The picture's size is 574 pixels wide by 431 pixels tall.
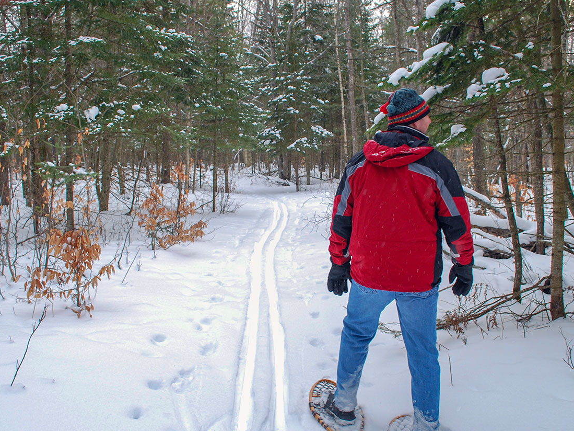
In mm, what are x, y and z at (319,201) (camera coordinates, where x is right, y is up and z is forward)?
(1528, 637, 17957)

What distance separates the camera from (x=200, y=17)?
1856cm

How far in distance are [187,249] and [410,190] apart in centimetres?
650

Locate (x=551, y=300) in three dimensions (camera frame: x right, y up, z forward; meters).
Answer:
(2.85, -0.91, 4.09)

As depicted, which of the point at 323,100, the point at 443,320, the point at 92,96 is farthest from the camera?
the point at 323,100

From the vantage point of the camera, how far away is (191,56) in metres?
12.2

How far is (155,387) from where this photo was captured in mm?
3065

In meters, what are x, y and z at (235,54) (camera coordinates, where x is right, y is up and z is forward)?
(-1.86, 5.92, 14.26)

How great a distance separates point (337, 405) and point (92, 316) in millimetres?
2880

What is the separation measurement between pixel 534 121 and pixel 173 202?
40.1ft

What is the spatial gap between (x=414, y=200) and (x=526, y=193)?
30.8 ft

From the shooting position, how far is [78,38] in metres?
7.91

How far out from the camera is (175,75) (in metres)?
11.9

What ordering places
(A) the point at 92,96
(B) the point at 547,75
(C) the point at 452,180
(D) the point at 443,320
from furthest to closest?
(A) the point at 92,96 → (D) the point at 443,320 → (B) the point at 547,75 → (C) the point at 452,180

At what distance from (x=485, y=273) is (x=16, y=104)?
369 inches

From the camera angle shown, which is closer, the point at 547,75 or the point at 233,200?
the point at 547,75

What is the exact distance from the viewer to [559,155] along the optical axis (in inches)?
147

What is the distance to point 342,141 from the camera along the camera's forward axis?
23203 millimetres

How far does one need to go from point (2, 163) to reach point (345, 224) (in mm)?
8917

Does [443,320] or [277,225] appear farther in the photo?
[277,225]

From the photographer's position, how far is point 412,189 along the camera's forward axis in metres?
2.32

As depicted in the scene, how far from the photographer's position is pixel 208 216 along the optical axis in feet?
44.6

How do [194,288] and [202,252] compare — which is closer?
[194,288]
